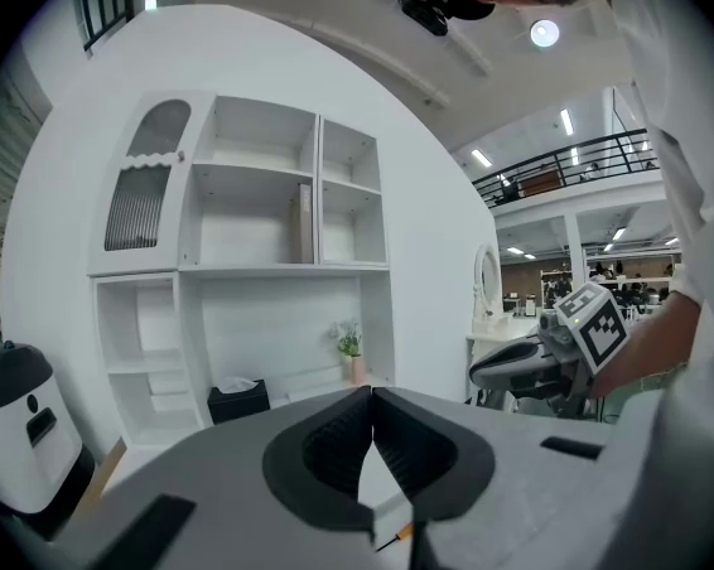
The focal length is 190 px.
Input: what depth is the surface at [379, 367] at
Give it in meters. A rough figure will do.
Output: 0.81
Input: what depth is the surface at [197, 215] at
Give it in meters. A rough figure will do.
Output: 0.54
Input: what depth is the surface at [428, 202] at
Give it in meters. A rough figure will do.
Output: 1.25
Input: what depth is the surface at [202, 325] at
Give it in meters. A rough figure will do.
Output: 0.58
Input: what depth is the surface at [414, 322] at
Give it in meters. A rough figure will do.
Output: 1.08
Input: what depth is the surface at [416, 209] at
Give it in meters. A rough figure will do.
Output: 1.17
